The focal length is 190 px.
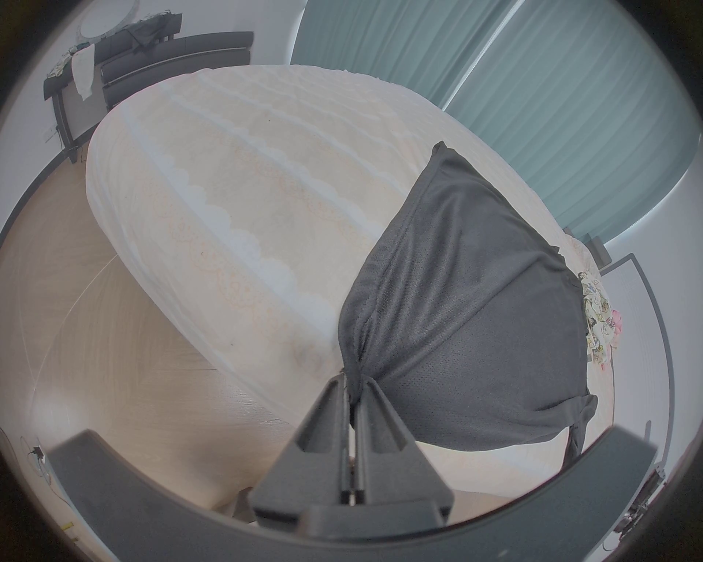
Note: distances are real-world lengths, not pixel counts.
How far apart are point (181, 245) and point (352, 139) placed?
0.213 metres

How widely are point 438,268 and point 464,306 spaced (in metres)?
0.034

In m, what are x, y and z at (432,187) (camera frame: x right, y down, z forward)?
(0.093, -0.106, 0.192)

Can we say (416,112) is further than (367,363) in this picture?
Yes

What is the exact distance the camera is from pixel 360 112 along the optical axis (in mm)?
266

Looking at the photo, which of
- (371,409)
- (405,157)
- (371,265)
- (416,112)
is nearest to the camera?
(371,409)

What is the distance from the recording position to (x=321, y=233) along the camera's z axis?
0.122 metres

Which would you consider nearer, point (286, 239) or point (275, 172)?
point (286, 239)

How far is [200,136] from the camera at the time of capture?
0.401 ft

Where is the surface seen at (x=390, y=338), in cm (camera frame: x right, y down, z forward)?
(2.3, 3.3, 10.4)

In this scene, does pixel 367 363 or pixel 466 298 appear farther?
pixel 466 298

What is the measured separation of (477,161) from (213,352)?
2.147 feet

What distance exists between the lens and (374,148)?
0.680 feet

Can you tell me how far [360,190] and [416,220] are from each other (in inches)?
2.16

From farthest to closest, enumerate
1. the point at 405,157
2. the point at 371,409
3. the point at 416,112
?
the point at 416,112 → the point at 405,157 → the point at 371,409

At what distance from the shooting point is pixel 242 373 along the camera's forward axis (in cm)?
10.0

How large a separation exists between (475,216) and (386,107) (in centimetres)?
35.3

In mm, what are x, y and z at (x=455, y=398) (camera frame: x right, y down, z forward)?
(68, 76, 101)

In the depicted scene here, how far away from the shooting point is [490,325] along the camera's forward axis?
13.1 cm

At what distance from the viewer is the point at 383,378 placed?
0.096 meters

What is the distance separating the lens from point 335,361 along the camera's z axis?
3.74 inches

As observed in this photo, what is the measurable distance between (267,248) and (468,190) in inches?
10.07

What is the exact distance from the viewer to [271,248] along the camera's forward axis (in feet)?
0.348
